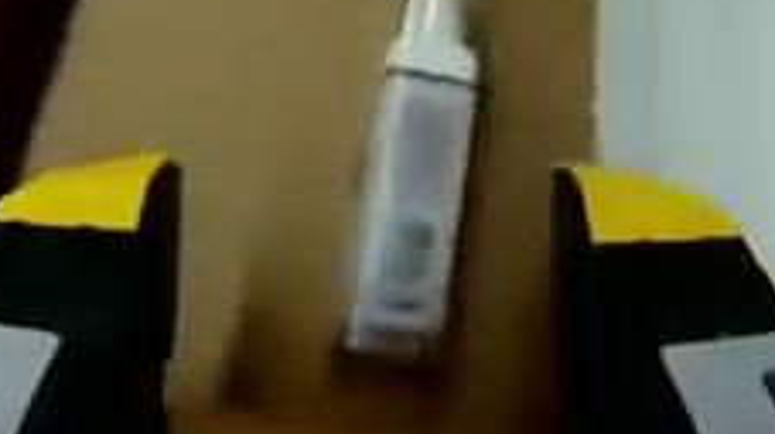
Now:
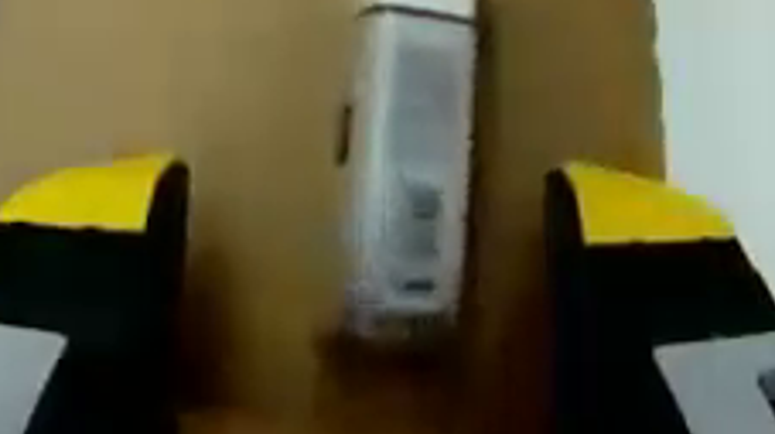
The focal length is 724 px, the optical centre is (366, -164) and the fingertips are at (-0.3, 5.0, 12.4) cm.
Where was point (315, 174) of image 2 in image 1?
[332, 205]
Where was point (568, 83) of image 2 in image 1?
[538, 137]
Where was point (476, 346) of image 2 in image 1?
[468, 355]
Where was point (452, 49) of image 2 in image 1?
[454, 108]
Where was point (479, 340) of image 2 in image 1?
[471, 349]
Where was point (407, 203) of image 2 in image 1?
[405, 235]
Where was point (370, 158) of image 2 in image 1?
[376, 196]
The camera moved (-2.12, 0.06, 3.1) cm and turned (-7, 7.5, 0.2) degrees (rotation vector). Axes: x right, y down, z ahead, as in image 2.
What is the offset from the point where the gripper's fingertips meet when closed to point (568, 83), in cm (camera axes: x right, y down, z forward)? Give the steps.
In image 1: (538, 137)
Lens distortion: significant, but it mostly cancels in the depth
Corrected for the turn = (538, 137) rotated by (7, -7.5, -0.2) degrees = (436, 32)
Disparity in x = 436 - 568 = -132 px
Pixels from centre = 436 - 366 = 70 px
Depth = (focal length * move right - pixels from centre * move ahead) / disparity = (724 * (-2.12) - 70 * 3.1) / (-132) = (-1534.88 - 217) / (-132) = -1751.88 / (-132) = 13.3 cm
Right of the camera: about 4.0 cm
Down from the camera: about 4.9 cm
From the fingertips = (right, down, depth) - fingertips = (4.0, 4.9, 13.3) - (-0.3, 5.0, 12.4) = (4.3, -0.1, 0.9) cm
Between the fingers? maybe
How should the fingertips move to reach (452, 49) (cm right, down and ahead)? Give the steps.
In image 1: (454, 108)
Lens distortion: significant, but it mostly cancels in the depth
Corrected for the turn = (454, 108) rotated by (7, -7.5, -0.2) degrees = (358, 9)
Disparity in x = 358 - 452 = -94 px
Pixels from centre = 358 - 366 = -8 px
Depth = (focal length * move right - pixels from centre * move ahead) / disparity = (724 * (-2.12) - (-8) * 3.1) / (-94) = (-1534.88 - (-24.8)) / (-94) = -1510.08 / (-94) = 16.1 cm
Right of the camera: about 2.0 cm
Down from the camera: about 4.9 cm
From the fingertips = (right, down, depth) - fingertips = (2.0, 4.9, 16.1) - (-0.3, 5.0, 12.4) = (2.3, -0.1, 3.7) cm
Between the fingers? no
